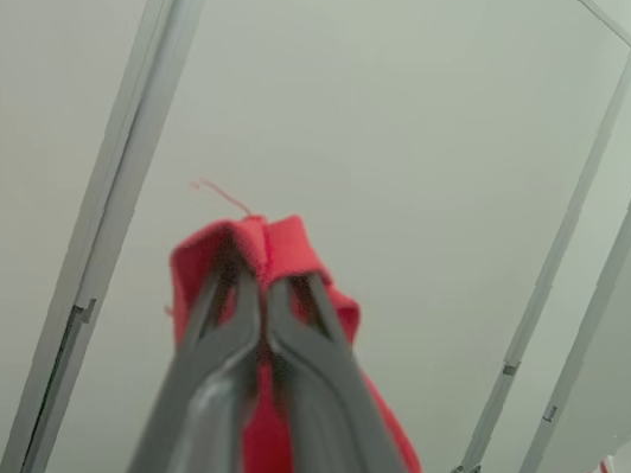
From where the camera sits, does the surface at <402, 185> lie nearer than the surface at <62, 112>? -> No.
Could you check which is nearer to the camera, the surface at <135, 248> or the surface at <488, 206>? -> The surface at <135, 248>.
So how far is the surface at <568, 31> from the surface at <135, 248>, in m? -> 1.02 m.
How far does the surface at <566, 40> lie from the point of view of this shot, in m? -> 1.25 m.
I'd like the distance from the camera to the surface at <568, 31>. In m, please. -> 1.24 m.
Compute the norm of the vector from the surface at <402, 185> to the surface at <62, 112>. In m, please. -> 0.60 m.
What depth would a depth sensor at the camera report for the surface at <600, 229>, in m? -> 1.36 m.
